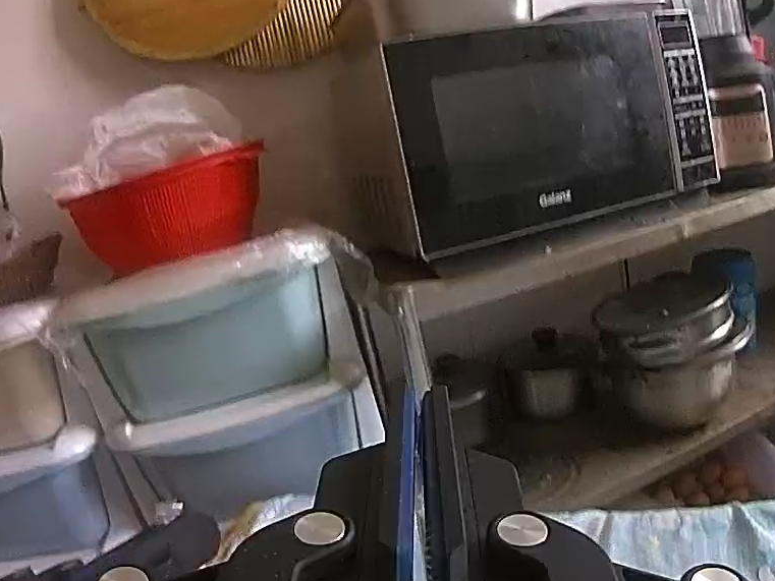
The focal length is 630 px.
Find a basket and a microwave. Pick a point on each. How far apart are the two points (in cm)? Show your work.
Basket: pixel (186, 209), depth ≈ 68.3 cm
Microwave: pixel (475, 139), depth ≈ 71.9 cm
Offset across the image ≈ 34.0 cm
Depth offset = 71.9 − 68.3 = 3.6 cm
Total distance = √(offset across the image² + depth offset²) = √(34.0² + 3.6²) = 34.2 cm
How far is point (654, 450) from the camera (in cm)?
86.6
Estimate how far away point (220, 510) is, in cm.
71.5
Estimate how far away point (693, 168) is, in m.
0.824
